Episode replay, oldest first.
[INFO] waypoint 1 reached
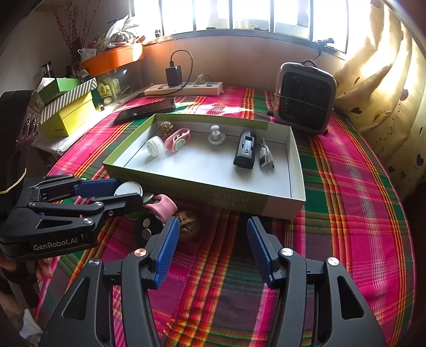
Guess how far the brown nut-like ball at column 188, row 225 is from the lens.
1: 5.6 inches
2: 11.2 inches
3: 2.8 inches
1
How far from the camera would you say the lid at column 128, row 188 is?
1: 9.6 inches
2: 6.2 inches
2
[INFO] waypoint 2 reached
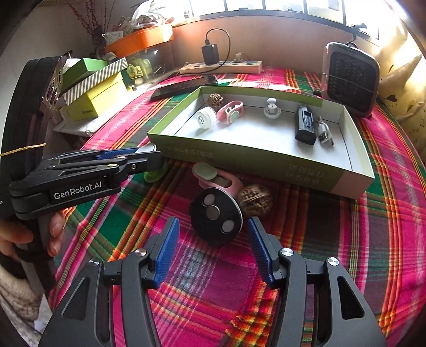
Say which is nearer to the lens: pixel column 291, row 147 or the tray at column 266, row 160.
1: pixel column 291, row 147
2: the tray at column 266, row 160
2
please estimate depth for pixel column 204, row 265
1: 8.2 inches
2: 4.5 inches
2
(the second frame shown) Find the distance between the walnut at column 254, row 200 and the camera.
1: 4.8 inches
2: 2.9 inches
1
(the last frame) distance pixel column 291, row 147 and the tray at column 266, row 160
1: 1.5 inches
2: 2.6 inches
2
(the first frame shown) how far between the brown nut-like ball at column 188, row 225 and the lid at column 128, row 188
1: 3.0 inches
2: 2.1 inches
1
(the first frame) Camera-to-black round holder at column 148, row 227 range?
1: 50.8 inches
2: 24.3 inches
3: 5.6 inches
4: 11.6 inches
3
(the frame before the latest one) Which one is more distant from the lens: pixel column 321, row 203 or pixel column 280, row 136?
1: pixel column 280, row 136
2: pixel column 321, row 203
1
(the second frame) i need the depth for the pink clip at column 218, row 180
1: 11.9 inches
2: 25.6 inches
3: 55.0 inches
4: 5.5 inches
4
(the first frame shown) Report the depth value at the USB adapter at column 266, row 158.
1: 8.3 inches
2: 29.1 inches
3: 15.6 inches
1
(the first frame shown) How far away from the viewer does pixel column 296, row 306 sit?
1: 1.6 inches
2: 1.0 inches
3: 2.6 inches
1
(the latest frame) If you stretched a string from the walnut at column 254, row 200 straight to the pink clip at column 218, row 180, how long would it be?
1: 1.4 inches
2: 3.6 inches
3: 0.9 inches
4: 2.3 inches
1
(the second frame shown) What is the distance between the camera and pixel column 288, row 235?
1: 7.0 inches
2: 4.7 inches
2
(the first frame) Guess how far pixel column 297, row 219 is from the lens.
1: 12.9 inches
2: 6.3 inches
2
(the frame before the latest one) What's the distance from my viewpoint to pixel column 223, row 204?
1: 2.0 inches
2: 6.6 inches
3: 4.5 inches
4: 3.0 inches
2
